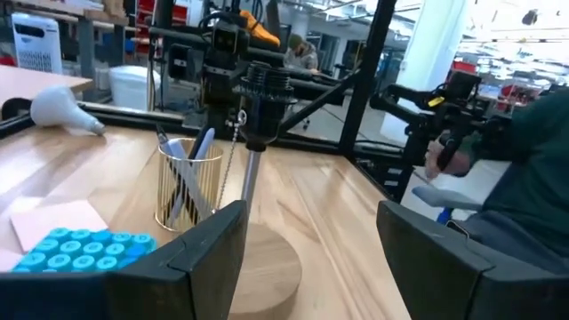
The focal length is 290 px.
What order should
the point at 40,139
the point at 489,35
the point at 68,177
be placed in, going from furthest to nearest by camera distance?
1. the point at 489,35
2. the point at 40,139
3. the point at 68,177

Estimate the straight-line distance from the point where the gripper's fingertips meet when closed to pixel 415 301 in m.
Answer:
0.044

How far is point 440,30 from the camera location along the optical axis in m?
3.775

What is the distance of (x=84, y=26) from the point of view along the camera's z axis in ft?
6.709

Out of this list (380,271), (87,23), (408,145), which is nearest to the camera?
(380,271)

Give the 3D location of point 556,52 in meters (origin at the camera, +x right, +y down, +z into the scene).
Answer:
(3.302, -1.360, 3.504)

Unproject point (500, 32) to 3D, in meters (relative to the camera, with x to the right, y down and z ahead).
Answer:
(2.816, -1.723, 3.764)

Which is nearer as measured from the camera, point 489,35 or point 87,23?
point 87,23

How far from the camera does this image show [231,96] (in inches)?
26.79

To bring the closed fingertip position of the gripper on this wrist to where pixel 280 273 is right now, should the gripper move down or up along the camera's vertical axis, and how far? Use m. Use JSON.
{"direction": "down", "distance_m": 0.090}

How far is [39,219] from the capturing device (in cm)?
33.1

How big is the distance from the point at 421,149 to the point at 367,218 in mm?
470

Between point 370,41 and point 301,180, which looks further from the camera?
point 370,41

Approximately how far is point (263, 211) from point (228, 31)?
0.369 m

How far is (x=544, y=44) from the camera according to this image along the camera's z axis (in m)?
3.542

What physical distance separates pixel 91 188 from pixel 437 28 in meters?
4.460

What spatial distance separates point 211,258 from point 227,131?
0.687 meters

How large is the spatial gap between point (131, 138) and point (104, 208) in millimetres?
280

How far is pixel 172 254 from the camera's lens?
0.065 metres

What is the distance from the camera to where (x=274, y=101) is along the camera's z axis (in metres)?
0.219

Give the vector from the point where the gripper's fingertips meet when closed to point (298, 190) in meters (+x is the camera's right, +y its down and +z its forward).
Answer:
(0.011, 0.034, 0.444)

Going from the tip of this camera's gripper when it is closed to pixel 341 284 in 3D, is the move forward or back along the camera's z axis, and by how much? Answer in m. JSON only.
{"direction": "forward", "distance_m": 0.232}

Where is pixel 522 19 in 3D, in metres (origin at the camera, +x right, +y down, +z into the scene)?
(2.995, -1.829, 3.629)

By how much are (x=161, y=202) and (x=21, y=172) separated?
0.773 ft

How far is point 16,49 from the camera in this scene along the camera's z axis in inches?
51.67

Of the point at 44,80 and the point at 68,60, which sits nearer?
the point at 44,80

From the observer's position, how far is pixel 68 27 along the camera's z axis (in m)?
2.064
